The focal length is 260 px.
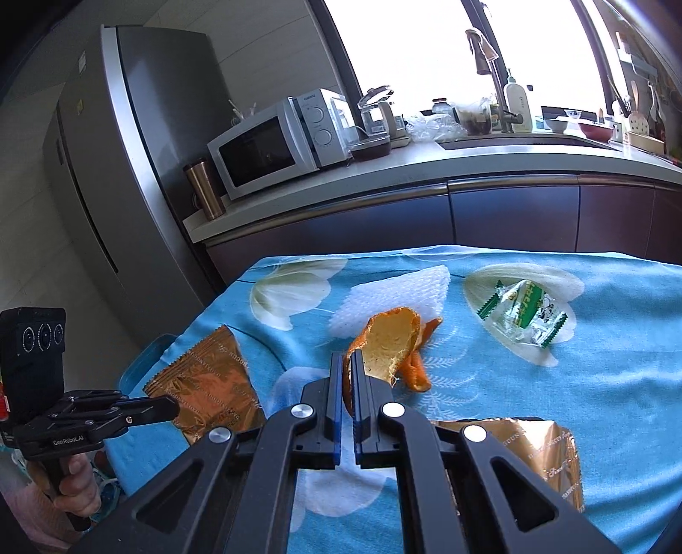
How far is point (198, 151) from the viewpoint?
799 millimetres

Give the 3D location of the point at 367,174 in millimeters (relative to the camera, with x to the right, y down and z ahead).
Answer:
(55, -221, 533)

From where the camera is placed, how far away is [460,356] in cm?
19.5

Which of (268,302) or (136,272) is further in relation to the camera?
(136,272)

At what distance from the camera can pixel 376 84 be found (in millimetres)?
927

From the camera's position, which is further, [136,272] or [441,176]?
[136,272]

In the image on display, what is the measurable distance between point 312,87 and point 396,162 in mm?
689

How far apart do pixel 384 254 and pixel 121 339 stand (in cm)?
161.5

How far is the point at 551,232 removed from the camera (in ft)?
1.53

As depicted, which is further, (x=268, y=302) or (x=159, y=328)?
(x=159, y=328)

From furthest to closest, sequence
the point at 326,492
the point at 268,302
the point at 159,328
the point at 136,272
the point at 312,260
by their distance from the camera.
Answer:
the point at 159,328
the point at 136,272
the point at 312,260
the point at 268,302
the point at 326,492

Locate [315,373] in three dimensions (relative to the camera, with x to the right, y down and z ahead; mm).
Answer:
(-23, 88, 230)

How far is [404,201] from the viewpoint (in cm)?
54.6

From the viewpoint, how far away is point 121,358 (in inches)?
43.22

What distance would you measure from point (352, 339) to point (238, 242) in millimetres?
583

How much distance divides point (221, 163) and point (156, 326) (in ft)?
2.54

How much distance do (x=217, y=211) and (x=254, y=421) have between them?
2.414 ft

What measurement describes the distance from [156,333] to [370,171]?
117.3 centimetres

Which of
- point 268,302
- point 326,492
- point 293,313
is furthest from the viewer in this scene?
point 268,302

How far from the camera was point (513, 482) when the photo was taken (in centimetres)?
4.1

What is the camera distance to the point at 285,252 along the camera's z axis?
2.298ft

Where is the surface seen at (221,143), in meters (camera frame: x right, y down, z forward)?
(-0.409, -0.465, 0.754)

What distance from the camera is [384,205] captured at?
56.2 centimetres
